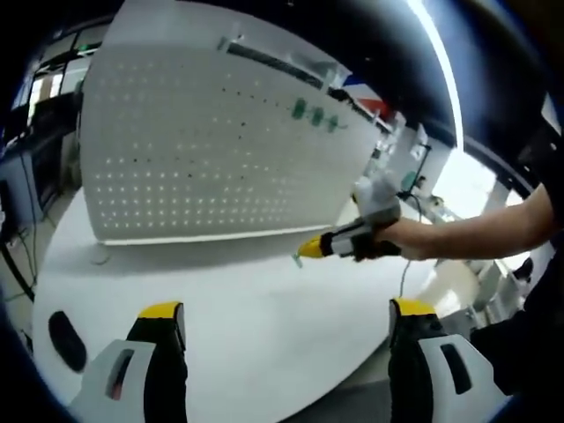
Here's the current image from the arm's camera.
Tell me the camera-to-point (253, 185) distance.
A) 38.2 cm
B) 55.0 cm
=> A
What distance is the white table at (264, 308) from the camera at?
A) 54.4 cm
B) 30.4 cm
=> B
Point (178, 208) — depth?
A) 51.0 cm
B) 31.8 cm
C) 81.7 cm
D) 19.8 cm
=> B
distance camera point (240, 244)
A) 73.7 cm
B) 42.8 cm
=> B
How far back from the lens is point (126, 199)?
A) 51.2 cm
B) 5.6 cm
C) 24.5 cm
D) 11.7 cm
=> C
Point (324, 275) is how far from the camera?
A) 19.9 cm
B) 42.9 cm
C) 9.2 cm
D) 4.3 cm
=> B
